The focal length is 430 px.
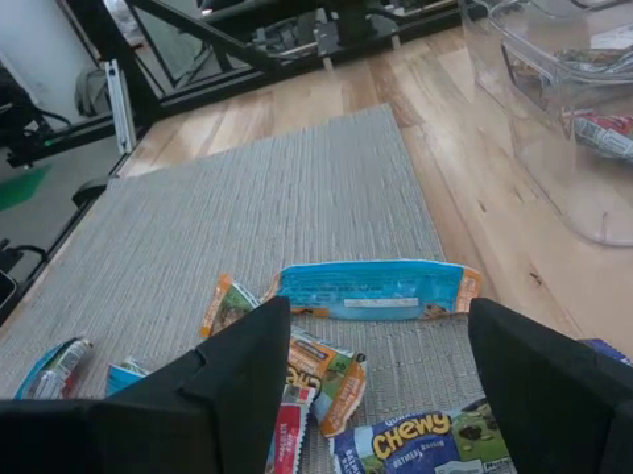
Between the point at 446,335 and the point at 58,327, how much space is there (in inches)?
11.81

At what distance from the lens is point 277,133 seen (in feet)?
1.743

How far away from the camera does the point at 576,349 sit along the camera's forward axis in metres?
0.073

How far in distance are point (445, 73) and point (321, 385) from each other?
445 mm

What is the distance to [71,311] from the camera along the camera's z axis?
35.9cm

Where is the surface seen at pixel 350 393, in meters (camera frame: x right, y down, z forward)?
(0.017, 0.076, 0.208)

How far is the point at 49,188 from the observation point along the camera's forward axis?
716 millimetres

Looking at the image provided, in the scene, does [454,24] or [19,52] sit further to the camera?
[19,52]

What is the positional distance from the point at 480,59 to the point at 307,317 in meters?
0.357

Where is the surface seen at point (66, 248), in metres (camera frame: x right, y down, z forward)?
(-0.261, 0.012, 0.461)

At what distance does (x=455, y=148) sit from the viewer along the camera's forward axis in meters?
0.379

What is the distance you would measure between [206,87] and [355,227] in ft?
1.723

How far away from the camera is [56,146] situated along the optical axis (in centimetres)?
79.6

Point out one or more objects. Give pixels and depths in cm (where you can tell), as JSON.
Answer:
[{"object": "blue bar", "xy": [371, 290], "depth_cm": 25.7}, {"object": "clear bins", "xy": [631, 132]}]

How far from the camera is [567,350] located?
7.3 cm

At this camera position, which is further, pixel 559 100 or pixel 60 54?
pixel 60 54

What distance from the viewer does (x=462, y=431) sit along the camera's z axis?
17.5 centimetres

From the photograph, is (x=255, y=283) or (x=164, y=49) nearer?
(x=255, y=283)
